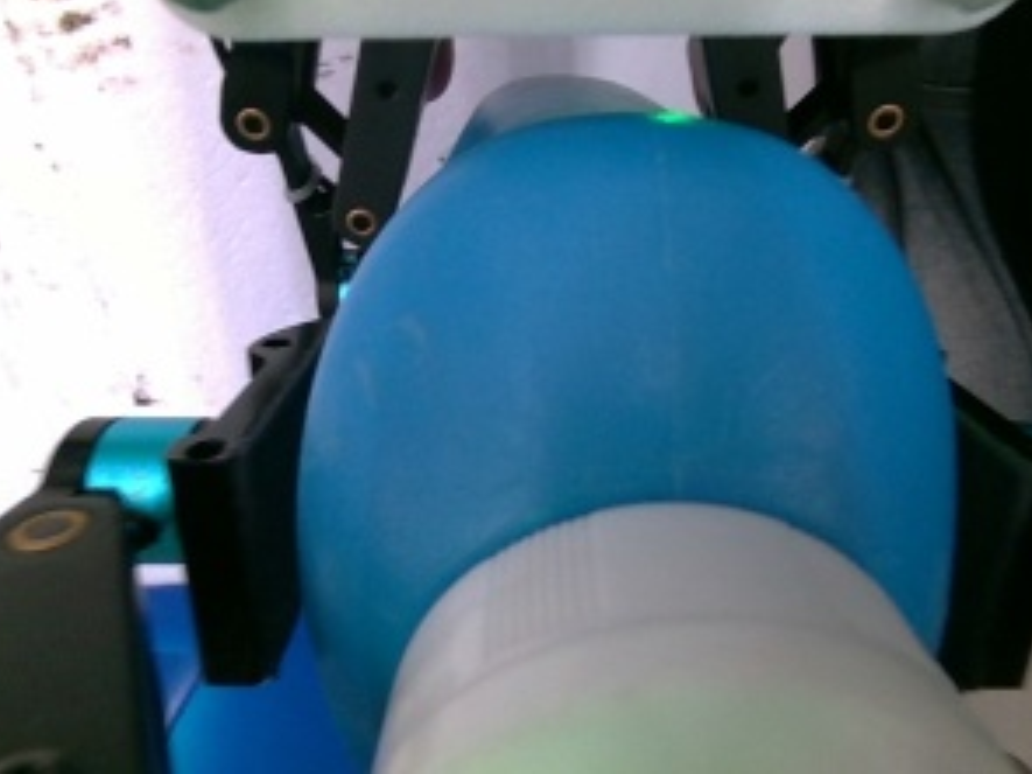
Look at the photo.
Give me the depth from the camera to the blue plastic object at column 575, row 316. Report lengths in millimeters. Roughly 82 mm.
